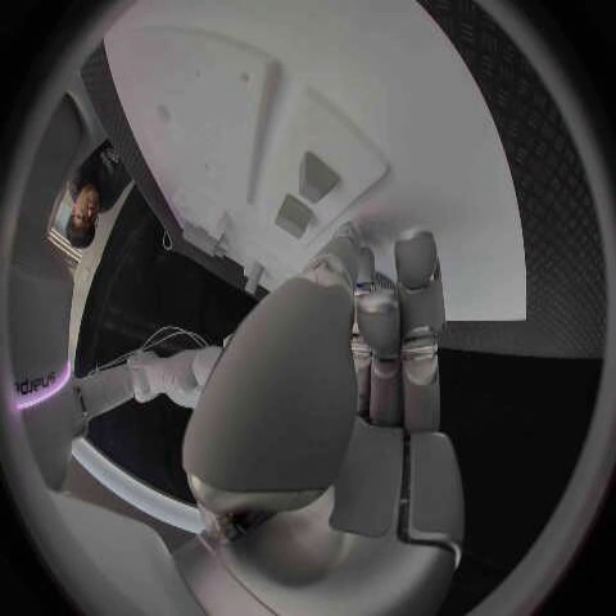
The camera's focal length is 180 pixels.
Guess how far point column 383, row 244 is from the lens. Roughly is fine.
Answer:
5 in
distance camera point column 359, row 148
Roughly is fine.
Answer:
3 in
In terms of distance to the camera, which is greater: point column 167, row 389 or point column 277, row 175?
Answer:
point column 167, row 389
